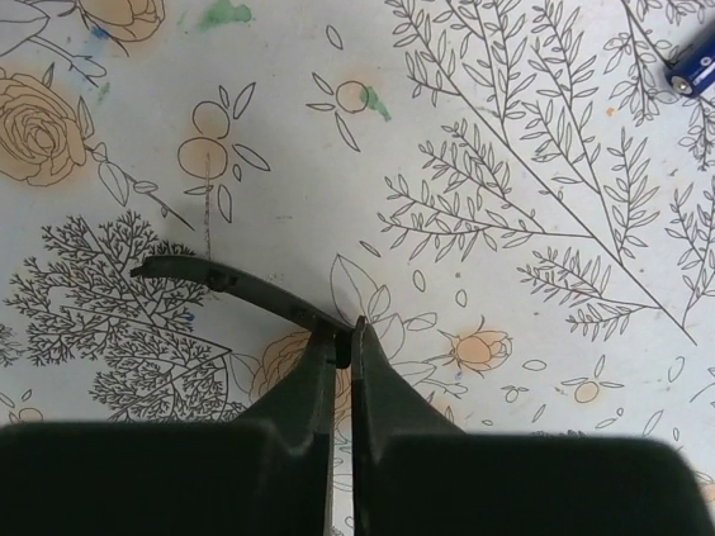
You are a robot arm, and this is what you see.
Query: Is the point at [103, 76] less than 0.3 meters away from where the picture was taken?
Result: yes
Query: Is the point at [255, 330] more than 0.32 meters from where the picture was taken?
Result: no
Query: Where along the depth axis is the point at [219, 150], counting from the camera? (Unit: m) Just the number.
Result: 0.129
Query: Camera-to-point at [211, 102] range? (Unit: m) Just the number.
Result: 0.124
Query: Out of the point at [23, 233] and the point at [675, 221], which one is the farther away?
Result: point at [675, 221]
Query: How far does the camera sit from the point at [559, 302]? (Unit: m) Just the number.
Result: 0.161
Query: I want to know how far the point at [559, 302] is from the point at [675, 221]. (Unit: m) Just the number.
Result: 0.042
